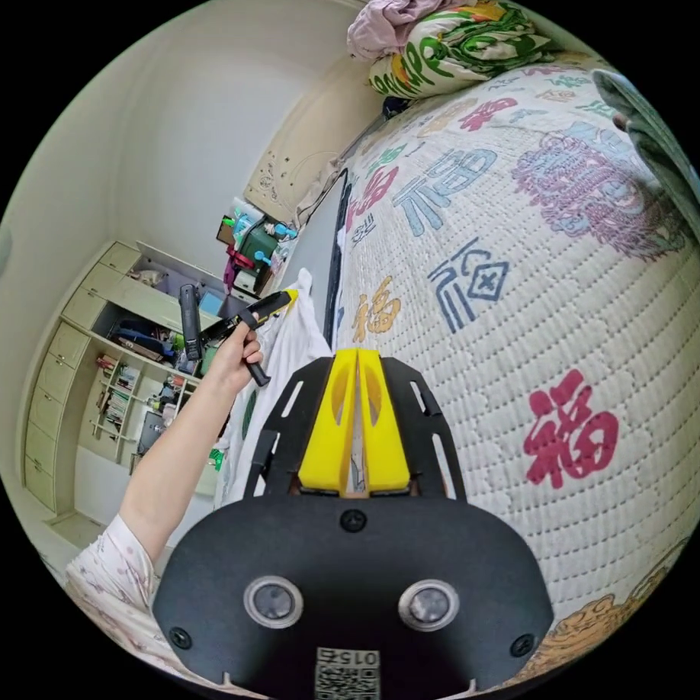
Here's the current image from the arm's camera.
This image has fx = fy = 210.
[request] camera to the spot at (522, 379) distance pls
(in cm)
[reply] 12.3 cm
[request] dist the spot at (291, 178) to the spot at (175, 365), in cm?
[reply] 325.3 cm
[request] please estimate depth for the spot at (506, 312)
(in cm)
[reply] 14.7 cm
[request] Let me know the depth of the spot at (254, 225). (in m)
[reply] 2.354 m
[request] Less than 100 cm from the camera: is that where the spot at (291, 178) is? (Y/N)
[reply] N
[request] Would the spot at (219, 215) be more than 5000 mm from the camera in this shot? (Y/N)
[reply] N
